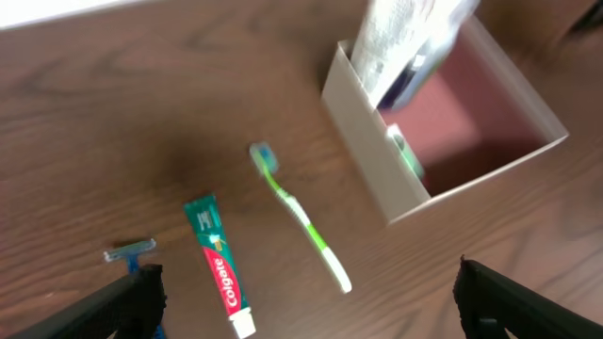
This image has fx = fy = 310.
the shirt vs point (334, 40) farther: shirt not found
farther one between point (426, 213) and point (550, 314): point (426, 213)
camera depth of the blue razor: 30.5 cm
the green toothbrush depth (from camera): 34.1 cm
sensor-to-point (523, 68) distance: 49.4 cm
